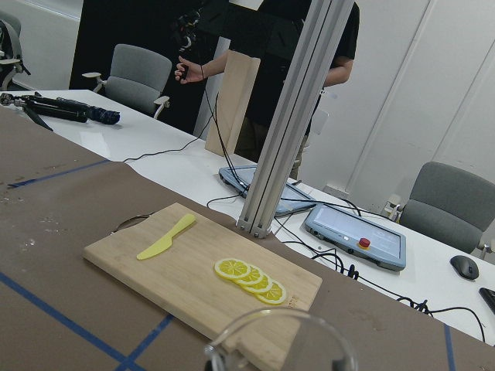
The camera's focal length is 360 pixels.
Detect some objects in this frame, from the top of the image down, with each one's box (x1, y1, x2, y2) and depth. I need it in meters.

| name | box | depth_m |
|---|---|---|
| aluminum profile post | [237, 0, 353, 238] | 0.578 |
| gray office chair | [83, 44, 172, 118] | 2.666 |
| wooden board | [205, 50, 261, 156] | 1.328 |
| black tripod | [0, 93, 87, 131] | 1.228 |
| gray office chair | [399, 162, 495, 254] | 1.983 |
| wooden cutting board | [84, 203, 322, 339] | 0.533 |
| yellow knife | [136, 213, 196, 260] | 0.598 |
| black computer mouse | [450, 255, 479, 280] | 1.093 |
| lemon slice | [213, 258, 251, 280] | 0.581 |
| lemon slice | [234, 264, 265, 286] | 0.574 |
| lemon slice | [241, 274, 273, 294] | 0.569 |
| lemon slice | [255, 280, 287, 305] | 0.561 |

